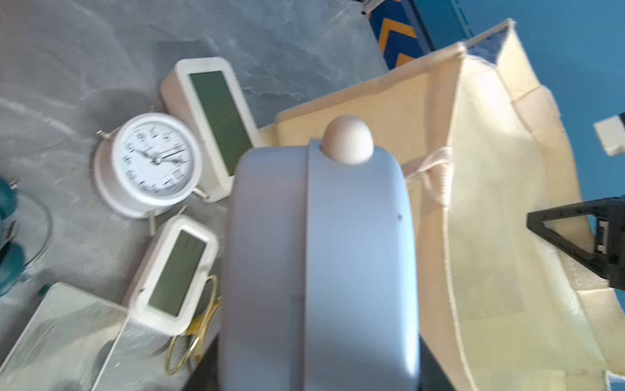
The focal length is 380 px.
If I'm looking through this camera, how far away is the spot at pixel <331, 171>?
84mm
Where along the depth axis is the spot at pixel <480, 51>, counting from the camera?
335mm
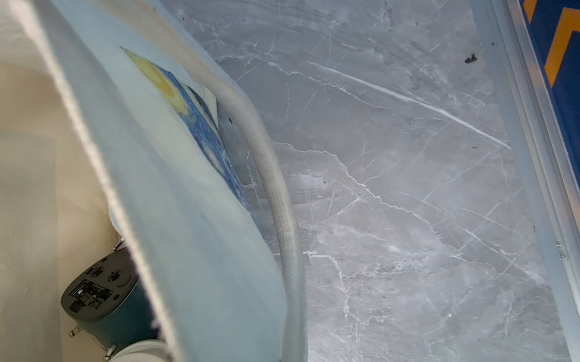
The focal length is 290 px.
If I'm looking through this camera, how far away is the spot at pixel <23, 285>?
235mm
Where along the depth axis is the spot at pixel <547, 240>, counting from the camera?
344mm
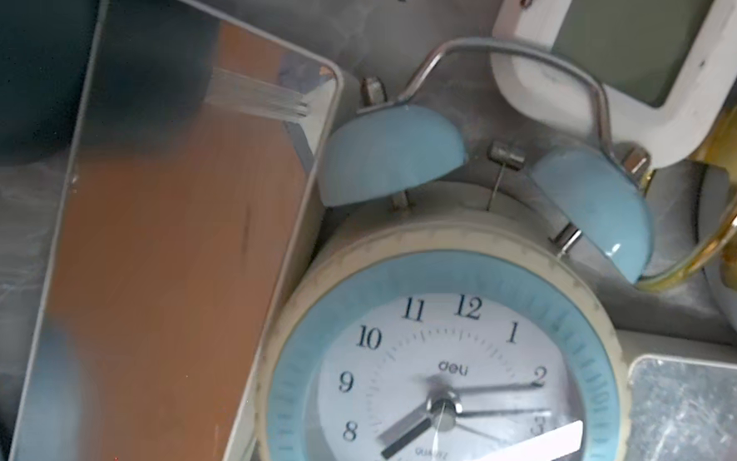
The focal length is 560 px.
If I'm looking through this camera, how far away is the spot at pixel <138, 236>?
150mm
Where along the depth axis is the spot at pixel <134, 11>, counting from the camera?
139mm
